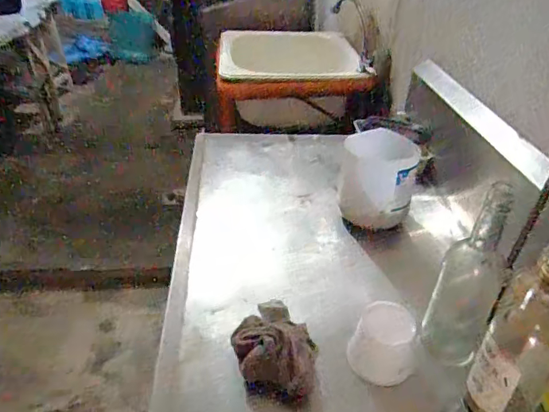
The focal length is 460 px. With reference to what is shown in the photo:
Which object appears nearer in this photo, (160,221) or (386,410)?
(386,410)

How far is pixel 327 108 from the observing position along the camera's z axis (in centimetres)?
173.4

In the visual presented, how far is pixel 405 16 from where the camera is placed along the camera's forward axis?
4.912 feet

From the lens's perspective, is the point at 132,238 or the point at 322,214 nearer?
the point at 132,238

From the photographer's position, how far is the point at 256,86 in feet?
5.49

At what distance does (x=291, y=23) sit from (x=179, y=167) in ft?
5.55

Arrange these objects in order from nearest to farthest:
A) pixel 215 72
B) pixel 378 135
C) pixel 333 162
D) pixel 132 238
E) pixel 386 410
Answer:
pixel 386 410 → pixel 132 238 → pixel 378 135 → pixel 333 162 → pixel 215 72

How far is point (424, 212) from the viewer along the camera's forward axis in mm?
1133

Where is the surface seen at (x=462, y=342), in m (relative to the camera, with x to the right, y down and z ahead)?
(0.286, 0.208, 0.697)

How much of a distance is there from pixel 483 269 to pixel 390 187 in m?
0.27

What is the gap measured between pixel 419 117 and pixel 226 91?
71.8 cm

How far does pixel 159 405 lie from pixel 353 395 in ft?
0.86

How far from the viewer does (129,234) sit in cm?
85.3

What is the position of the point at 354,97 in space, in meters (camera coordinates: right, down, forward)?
(0.293, -0.400, 1.681)

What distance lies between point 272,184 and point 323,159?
0.464ft

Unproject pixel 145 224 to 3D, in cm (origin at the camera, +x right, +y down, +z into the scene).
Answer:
(-24.1, 3.5, 85.7)

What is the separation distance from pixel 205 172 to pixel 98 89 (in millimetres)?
549

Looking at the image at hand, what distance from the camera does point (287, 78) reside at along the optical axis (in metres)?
1.67

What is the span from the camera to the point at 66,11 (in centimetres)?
44.0

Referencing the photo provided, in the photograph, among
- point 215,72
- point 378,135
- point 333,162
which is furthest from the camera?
point 215,72

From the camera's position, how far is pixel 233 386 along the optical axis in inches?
25.43

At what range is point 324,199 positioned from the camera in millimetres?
1042
